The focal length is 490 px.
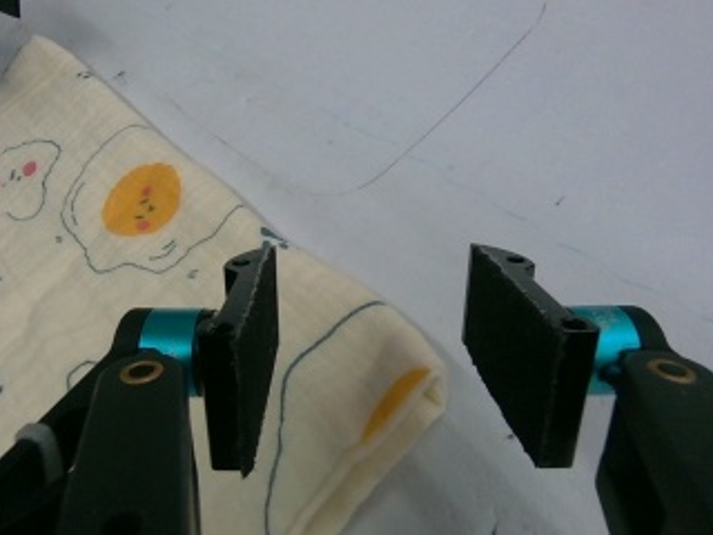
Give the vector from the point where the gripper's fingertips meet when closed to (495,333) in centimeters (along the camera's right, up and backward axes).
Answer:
(2.5, -0.6, 2.1)

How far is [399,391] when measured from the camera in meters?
0.13

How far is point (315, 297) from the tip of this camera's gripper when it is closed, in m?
0.04

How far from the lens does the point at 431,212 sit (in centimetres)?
16.8

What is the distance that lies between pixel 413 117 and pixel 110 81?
0.557ft

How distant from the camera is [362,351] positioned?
0.14 metres

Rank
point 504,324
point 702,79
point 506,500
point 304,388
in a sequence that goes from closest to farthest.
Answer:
point 504,324
point 506,500
point 304,388
point 702,79

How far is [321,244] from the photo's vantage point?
0.17 metres

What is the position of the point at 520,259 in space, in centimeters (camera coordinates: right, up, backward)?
(3.2, 0.2, -9.7)

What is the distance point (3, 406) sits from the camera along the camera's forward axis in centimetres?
16.3

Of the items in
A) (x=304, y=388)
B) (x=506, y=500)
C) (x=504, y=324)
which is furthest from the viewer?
(x=304, y=388)

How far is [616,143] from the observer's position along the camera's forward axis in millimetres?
167

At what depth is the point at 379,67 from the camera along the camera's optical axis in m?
0.21

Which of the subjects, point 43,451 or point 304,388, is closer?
point 43,451

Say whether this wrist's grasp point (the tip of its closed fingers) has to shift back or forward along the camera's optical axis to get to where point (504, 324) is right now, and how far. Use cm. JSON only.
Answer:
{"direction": "back", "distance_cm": 2.4}

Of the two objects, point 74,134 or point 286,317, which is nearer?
point 286,317

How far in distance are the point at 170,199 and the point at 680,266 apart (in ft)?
0.58

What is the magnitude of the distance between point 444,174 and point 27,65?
26.7cm

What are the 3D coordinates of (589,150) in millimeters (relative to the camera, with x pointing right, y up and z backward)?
(78, 39, -167)

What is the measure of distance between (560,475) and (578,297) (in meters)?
0.05

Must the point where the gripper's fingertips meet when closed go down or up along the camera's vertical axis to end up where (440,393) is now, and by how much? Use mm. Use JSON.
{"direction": "down", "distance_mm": 29}

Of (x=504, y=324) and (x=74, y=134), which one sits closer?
(x=504, y=324)

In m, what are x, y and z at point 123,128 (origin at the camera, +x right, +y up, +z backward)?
(-0.113, 0.067, -0.226)

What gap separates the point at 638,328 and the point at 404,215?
9.9cm

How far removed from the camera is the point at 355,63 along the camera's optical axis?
0.704 feet

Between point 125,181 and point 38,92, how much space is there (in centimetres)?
11.1

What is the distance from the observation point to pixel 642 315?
81 mm
